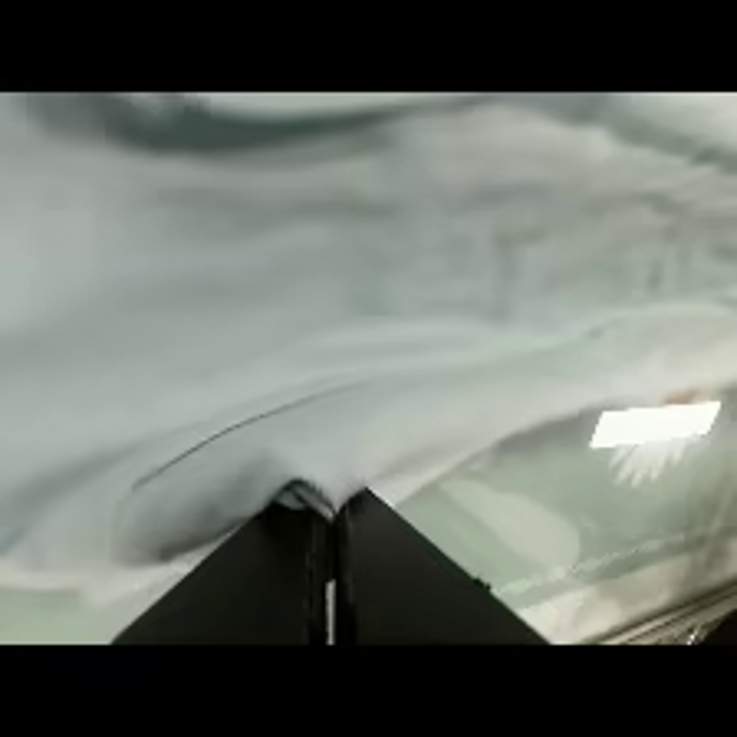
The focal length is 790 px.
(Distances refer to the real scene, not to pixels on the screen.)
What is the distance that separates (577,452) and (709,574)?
26.4 centimetres

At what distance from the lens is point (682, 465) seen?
0.481 metres

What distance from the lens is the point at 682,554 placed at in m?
0.539

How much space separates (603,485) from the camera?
43.0 cm

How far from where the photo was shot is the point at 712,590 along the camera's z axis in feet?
1.975

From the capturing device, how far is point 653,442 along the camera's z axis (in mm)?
443

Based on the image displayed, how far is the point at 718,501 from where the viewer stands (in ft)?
1.768

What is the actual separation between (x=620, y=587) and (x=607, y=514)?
0.080m

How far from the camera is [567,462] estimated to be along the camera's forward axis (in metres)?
0.396

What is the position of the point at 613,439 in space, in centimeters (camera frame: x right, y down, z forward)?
(14.1, 3.0, 41.4)

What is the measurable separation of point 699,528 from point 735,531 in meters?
0.060

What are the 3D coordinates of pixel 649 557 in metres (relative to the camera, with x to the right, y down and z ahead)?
(0.197, 0.114, 0.510)

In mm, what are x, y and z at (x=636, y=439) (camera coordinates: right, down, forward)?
(159, 32, 429)

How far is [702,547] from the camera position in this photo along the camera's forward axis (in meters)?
0.556

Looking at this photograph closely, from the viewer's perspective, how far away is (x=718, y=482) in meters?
0.525
